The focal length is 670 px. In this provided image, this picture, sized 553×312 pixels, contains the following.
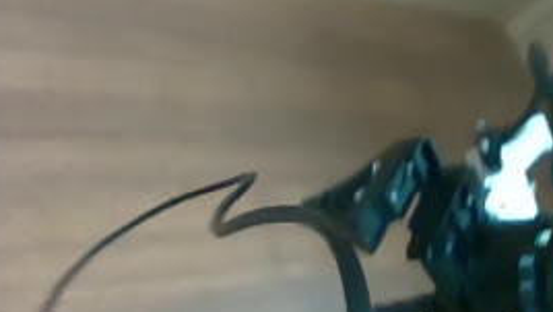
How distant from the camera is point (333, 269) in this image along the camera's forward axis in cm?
66.9

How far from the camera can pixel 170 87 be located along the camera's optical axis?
2.257 feet

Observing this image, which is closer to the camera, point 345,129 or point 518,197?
point 518,197

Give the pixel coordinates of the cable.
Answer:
(353, 282)

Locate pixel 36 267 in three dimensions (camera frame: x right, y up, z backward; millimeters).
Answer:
(-181, -86, -541)

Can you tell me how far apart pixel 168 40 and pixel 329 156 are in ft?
0.685

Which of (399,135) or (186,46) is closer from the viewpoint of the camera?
(186,46)

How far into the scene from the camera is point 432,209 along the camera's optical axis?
1.048 feet

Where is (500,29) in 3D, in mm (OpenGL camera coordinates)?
(370, 208, -1069)

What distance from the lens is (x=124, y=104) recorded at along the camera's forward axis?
2.144 feet

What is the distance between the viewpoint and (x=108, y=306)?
1.803 feet

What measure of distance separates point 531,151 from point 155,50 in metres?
0.450

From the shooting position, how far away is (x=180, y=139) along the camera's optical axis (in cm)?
66.4

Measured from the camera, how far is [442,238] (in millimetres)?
301

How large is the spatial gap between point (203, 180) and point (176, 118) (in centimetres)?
7.0

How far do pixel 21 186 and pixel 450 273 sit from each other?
38.8 cm

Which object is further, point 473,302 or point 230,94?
point 230,94

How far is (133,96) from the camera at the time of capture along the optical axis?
2.179 feet
